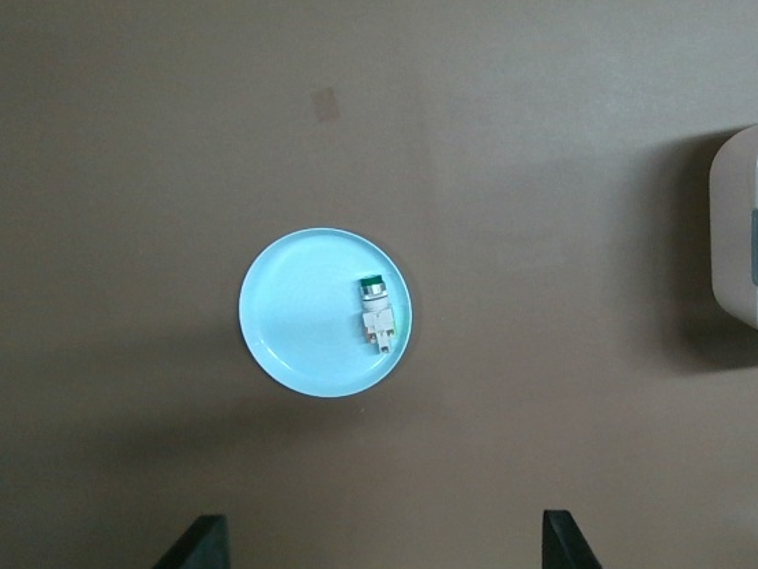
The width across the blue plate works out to 185 mm.
